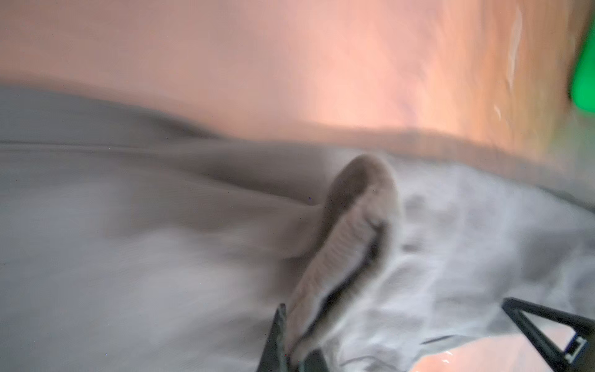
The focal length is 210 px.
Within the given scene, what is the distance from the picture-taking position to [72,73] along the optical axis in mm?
103

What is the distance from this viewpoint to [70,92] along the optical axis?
0.104m

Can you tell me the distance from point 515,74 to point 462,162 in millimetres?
96

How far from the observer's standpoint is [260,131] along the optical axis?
0.138m

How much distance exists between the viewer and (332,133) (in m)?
0.155

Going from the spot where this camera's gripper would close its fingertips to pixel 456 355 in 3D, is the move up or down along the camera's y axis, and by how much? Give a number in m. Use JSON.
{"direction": "down", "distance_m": 0.168}

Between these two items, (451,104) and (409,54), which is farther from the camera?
(451,104)

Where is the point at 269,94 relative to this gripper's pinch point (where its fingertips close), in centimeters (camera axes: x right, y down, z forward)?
(-1.6, -10.9, 3.9)

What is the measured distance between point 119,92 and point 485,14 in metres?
0.277

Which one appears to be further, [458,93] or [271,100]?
[458,93]

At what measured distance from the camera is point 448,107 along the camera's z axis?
18.6cm

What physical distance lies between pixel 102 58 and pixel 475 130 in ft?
0.958

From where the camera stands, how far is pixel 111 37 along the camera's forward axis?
10.4 centimetres

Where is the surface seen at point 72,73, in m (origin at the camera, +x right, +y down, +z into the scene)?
(-0.109, -0.054, 0.103)

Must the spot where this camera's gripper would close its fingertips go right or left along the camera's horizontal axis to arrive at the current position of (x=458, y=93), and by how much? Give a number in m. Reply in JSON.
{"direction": "right", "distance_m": 0.148}

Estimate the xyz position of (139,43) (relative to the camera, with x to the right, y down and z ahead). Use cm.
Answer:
(-8.0, -7.2, 10.8)

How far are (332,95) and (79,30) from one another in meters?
0.140

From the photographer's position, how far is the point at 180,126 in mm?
123

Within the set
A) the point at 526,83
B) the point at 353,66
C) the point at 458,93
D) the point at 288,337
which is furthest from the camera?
the point at 526,83

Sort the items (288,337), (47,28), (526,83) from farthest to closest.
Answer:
(526,83) → (47,28) → (288,337)

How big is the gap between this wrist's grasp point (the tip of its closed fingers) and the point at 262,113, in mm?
108

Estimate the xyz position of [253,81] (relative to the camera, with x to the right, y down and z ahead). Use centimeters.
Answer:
(-2.5, -6.4, 13.0)

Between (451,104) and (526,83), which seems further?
(526,83)

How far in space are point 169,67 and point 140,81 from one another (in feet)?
0.054

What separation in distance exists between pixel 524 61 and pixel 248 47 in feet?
0.879

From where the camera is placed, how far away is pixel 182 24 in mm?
112

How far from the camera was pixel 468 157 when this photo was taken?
0.207 meters
